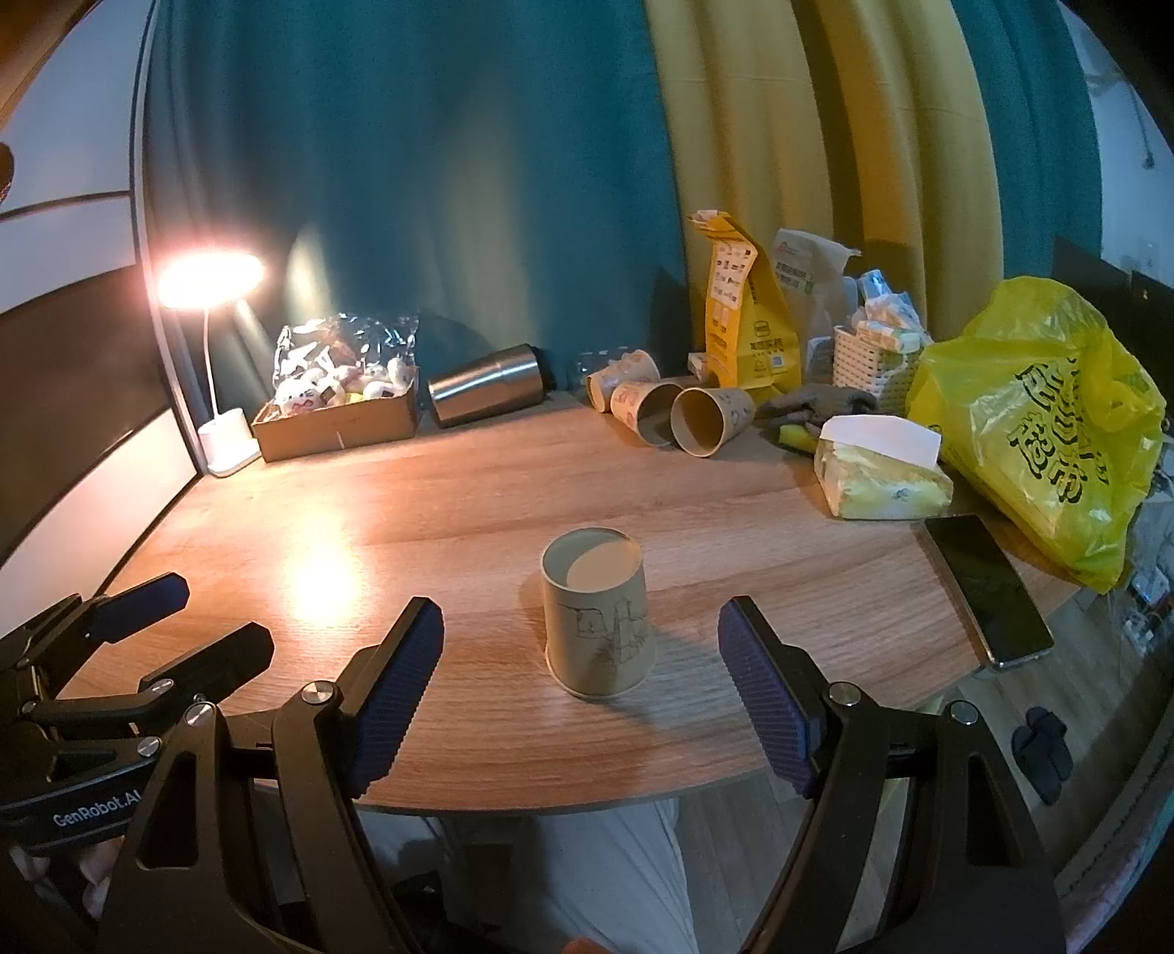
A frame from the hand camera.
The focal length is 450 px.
From this photo, how wide is the steel tumbler (centimetres)?
8.3
What size is the steel tumbler along its longest edge (centimetres)?
16.1
Please tell me whether the shallow cardboard box or the white woven basket is farther from the camera.
shallow cardboard box
